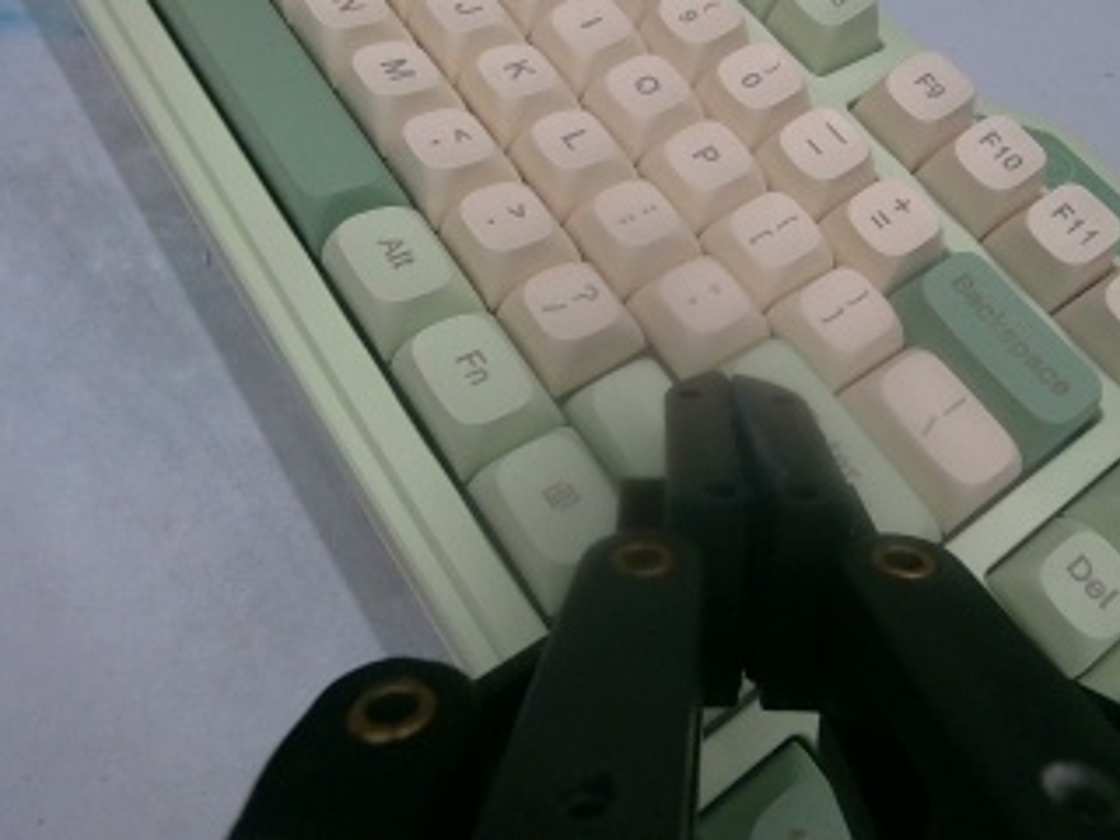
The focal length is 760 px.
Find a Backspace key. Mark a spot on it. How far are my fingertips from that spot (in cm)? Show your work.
Where the fingertips would meet: pixel (726, 464), depth: about 11.2 cm
Backspace key: pixel (1002, 330), depth: about 12.4 cm
Forward = object depth - fingertip depth = 12.4 - 11.2 = 1.2 cm
Right of the fingertips: about 4.6 cm
Down from the fingertips: about -2.1 cm
Total distance = sqrt(forward^2 + right^2 + down^2) = sqrt(1.2^2 + 4.6^2 + (-2.1)^2) = 5.2 cm
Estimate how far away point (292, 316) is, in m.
0.12
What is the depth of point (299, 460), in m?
0.13
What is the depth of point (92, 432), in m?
0.12
